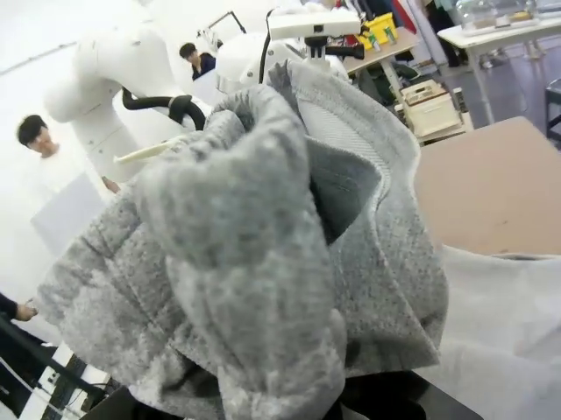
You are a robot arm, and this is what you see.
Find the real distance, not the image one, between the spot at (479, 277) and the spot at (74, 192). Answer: approx 117.0 centimeters
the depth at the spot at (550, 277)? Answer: Roughly 28.1 centimeters from the viewpoint.
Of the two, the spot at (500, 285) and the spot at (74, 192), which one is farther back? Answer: I'd go with the spot at (74, 192).
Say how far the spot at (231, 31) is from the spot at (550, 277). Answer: Close to 249.6 centimeters.
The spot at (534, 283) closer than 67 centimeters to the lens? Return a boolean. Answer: true
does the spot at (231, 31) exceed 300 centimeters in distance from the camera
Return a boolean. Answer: false
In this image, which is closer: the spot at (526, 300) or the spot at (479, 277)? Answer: Looks like the spot at (526, 300).
